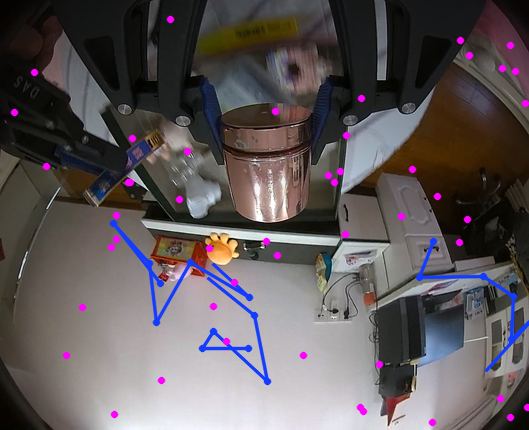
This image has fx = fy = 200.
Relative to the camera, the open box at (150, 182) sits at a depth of 276 millimetres.
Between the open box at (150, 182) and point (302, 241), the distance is 900 millimetres.
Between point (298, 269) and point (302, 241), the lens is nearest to point (302, 241).
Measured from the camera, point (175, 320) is 1087 millimetres away.
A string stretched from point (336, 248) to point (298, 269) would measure 330 millimetres.
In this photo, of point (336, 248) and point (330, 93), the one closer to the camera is point (330, 93).
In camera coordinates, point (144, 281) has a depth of 1225 millimetres.
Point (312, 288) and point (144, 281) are 1194 millimetres apart.
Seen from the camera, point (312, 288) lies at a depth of 1220 millimetres.
